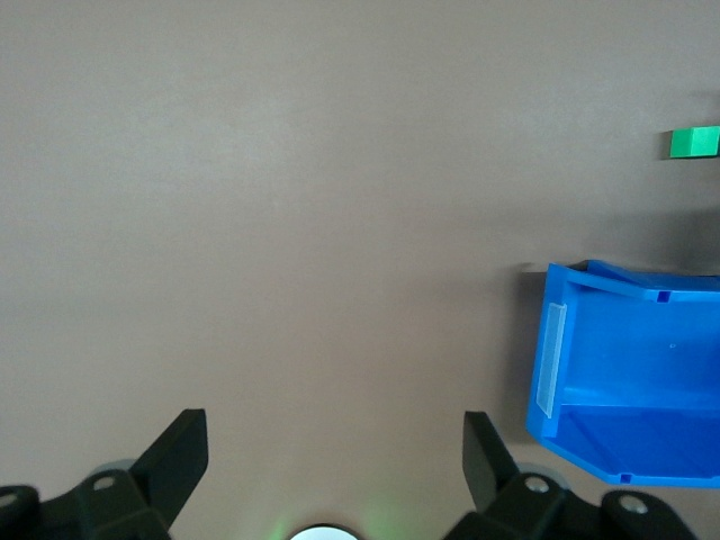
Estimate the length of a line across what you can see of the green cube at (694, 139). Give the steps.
True span ≈ 3.4 cm
Edge pixels: (694, 128), (695, 157)
Span in the image = sqrt((695 - 694)^2 + (157 - 128)^2) = 29 px
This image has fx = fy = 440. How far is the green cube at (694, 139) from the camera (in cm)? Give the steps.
Depth = focal length * true span / span in the image = 440 * 3.4 / 29 = 51.6 cm
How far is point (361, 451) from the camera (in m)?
0.663
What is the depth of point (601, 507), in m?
0.101
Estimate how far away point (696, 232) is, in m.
0.577
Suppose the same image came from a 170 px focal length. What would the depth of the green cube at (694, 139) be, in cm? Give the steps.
Depth = focal length * true span / span in the image = 170 * 3.4 / 29 = 19.9 cm
